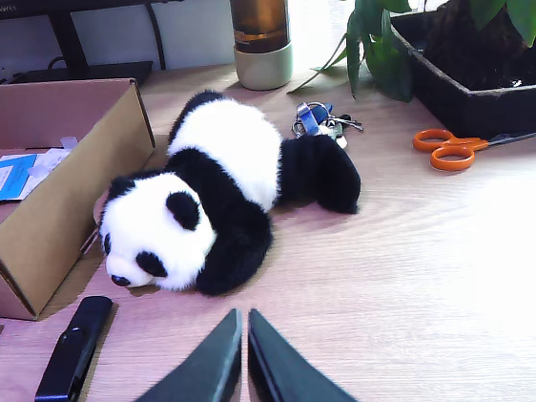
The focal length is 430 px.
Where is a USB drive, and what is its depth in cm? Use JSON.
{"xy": [74, 349], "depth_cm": 22.8}
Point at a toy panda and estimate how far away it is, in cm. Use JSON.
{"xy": [211, 201], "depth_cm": 25.9}
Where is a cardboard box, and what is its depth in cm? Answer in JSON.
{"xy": [59, 181], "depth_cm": 28.2}
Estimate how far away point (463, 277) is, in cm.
25.8
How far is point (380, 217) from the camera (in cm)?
30.1
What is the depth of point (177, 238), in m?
0.252
